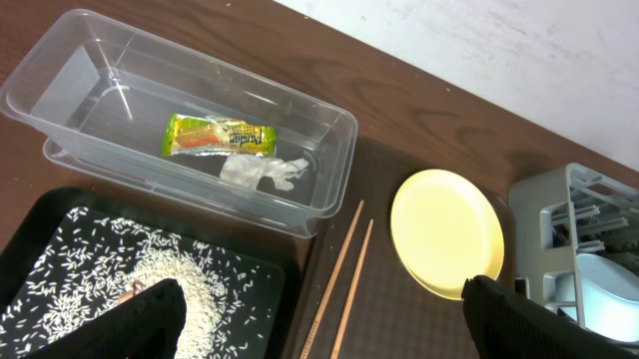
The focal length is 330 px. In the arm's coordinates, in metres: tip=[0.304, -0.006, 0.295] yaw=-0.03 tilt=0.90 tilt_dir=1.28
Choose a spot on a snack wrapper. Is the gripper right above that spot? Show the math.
Snack wrapper: at (216, 135)
Going straight down, the gripper lands at: (235, 309)
Gap right in the image ≈ -0.047 m
Gap up in the image ≈ 0.206 m
Image right, in the arm's axes = (cos(yaw), sin(yaw)) = (cos(-0.03), sin(-0.03)) = (1.000, -0.030)
Image up, in the arm's axes = (-sin(yaw), cos(yaw)) = (0.030, 1.000)
Move = gap right · image right + gap up · image up = -0.047 · (1.000, -0.030) + 0.206 · (0.030, 1.000) = (-0.041, 0.207) m
Target = tip + move = (0.304, -0.006) + (-0.041, 0.207) = (0.263, 0.201) m
Length of the move = √((-0.041)² + 0.207²) = 0.211 m
Lined up (within 0.02 m)? 0.211 ≥ 0.02, so no
